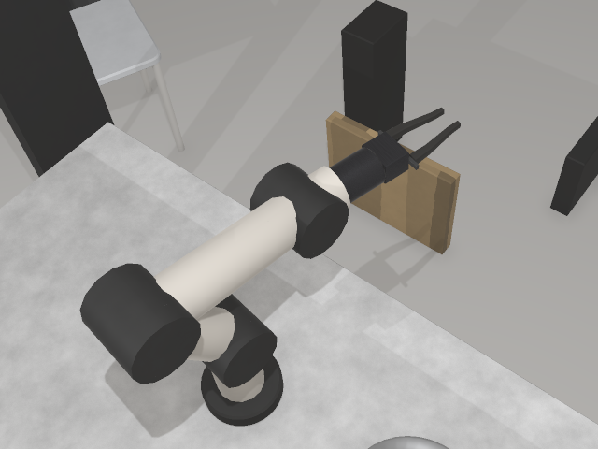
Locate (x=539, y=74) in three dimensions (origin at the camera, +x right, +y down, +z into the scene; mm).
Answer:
(955, -595, 2920)

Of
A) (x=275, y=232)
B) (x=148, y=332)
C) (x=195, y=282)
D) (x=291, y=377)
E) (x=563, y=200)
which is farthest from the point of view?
(x=563, y=200)

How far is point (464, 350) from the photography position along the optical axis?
1.283 m

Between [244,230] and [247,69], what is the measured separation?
84.38 inches

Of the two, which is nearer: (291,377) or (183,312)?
(183,312)

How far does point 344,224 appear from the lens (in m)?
1.157

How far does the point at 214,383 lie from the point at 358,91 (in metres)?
1.436

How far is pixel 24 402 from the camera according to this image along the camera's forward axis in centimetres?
129.0

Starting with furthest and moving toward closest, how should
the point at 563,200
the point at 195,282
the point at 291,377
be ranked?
the point at 563,200
the point at 291,377
the point at 195,282

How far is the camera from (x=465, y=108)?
2.841 metres

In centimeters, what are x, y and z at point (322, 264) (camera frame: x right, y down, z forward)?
(4.6, 7.6, 141.5)

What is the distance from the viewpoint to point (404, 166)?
1.190 metres

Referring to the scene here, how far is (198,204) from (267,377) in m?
0.442

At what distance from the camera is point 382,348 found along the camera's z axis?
1298mm

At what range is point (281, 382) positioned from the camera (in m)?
1.241

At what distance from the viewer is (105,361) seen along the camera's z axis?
1326 millimetres

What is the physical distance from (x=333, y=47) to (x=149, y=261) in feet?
6.265

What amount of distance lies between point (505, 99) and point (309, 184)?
76.63 inches

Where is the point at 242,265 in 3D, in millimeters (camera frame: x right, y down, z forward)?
(-78, 56, 1013)

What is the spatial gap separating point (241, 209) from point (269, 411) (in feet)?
1.482

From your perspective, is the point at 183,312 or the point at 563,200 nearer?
the point at 183,312

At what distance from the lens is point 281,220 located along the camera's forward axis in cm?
107.4

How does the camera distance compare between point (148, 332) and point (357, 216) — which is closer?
point (148, 332)
